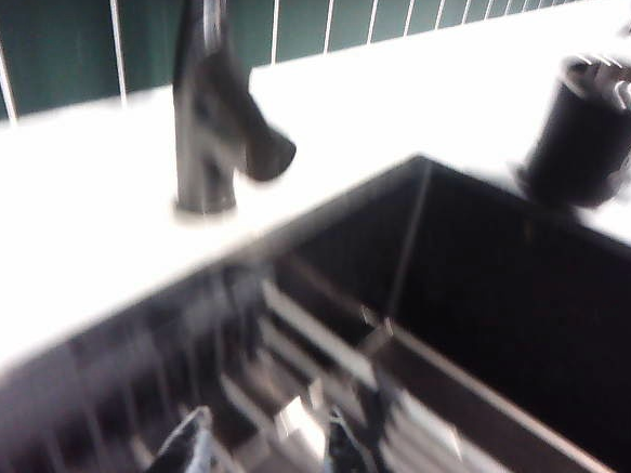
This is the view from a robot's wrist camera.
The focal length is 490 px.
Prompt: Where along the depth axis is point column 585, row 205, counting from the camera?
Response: 43.9 centimetres

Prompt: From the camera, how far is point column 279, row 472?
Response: 29.4 centimetres

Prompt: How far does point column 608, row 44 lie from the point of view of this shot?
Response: 101.1 centimetres

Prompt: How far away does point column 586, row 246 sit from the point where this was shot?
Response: 40.6 centimetres

